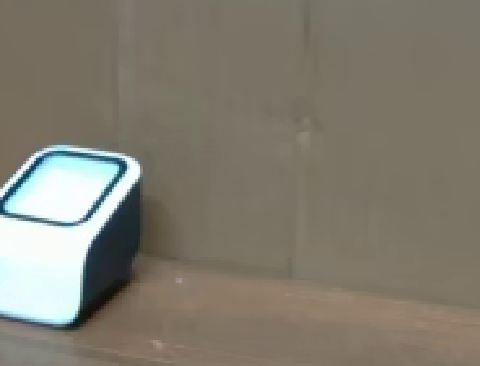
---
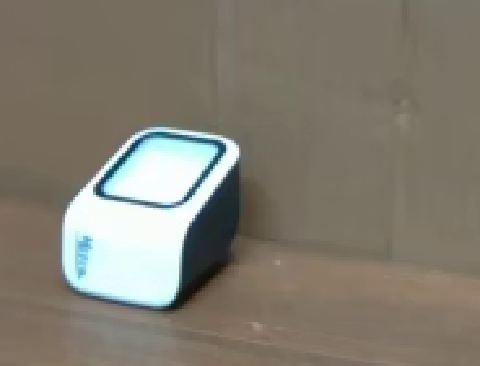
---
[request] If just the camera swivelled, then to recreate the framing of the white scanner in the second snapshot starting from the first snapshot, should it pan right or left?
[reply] left
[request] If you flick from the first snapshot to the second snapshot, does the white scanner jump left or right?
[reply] right
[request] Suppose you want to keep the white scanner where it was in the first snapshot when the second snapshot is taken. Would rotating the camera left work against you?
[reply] yes
